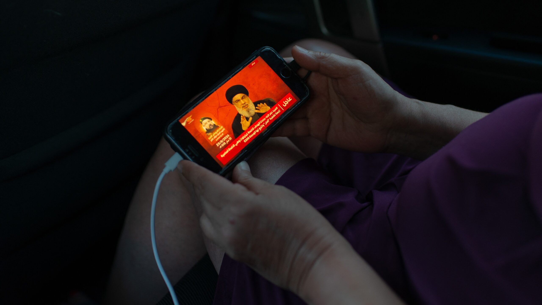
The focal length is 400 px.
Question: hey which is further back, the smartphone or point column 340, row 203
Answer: the smartphone

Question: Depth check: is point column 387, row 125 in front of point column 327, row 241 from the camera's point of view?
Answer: no

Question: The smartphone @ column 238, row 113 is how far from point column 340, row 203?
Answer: 0.127 m

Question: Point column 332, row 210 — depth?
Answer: 0.319 m

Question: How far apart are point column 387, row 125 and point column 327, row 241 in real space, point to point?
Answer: 0.156 m

